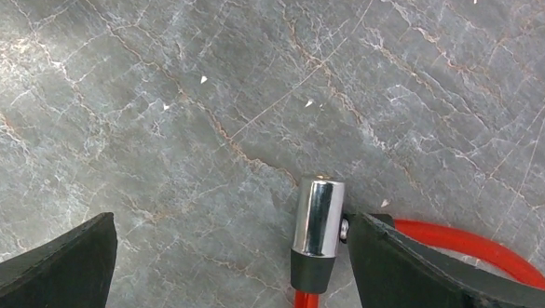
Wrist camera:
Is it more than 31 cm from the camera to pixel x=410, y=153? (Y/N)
N
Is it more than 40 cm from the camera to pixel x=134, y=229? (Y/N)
N
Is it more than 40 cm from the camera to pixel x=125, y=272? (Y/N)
N
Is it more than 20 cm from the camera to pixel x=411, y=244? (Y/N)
N
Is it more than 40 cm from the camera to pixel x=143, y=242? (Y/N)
N
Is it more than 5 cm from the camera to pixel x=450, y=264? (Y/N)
Y
